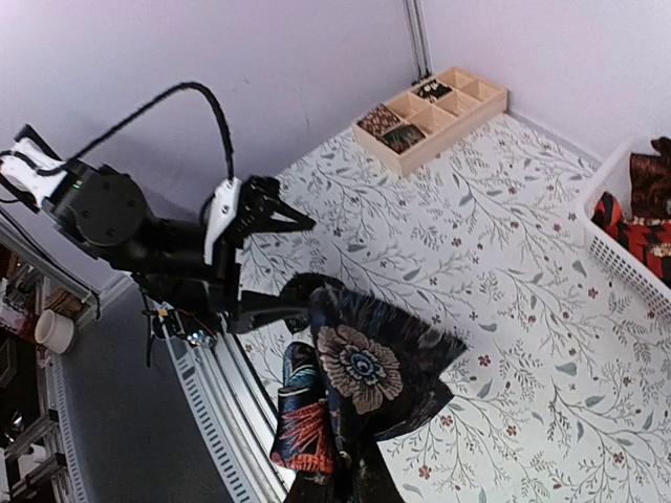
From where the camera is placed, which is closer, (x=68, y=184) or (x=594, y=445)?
(x=68, y=184)

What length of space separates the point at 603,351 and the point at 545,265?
160 mm

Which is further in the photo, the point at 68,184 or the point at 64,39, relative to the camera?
the point at 64,39

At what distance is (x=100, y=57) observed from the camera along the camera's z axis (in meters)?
0.464

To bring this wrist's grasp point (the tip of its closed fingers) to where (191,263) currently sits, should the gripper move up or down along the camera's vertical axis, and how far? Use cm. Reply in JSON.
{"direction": "up", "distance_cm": 3.9}

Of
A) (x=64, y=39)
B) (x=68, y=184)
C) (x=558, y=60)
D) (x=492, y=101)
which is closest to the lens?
(x=68, y=184)

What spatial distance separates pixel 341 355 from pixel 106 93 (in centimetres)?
66.3

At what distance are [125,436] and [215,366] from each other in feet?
0.806

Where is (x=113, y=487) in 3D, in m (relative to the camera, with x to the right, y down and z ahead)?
(-0.411, 0.439, 0.466)

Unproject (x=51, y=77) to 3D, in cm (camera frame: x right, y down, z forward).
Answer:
(-49.3, -29.7, 43.0)

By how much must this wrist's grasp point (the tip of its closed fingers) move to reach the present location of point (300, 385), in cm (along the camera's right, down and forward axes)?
(-1.2, -1.2, 0.7)

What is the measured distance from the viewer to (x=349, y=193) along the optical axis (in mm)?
677

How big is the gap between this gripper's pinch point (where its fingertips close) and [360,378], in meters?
0.017

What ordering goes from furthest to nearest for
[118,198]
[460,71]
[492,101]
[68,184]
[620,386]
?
[460,71] > [492,101] > [620,386] > [68,184] > [118,198]

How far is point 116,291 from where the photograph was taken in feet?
2.363

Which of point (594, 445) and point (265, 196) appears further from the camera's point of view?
point (594, 445)

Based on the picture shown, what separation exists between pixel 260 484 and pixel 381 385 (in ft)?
1.478

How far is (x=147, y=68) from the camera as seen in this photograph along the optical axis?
1.736 ft

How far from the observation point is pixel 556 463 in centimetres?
33.7

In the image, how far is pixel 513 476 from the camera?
34.8 cm

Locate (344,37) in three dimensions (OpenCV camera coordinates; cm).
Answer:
(1.6, -47.2, 70.1)

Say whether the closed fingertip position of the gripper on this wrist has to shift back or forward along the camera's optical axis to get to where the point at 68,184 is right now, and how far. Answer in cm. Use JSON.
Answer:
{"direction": "forward", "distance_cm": 19.6}

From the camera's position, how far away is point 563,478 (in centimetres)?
32.2

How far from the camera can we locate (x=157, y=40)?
1.658 feet

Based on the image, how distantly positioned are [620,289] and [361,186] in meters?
0.496

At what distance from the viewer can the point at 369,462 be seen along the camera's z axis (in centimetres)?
6.8

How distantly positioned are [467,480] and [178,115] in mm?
774
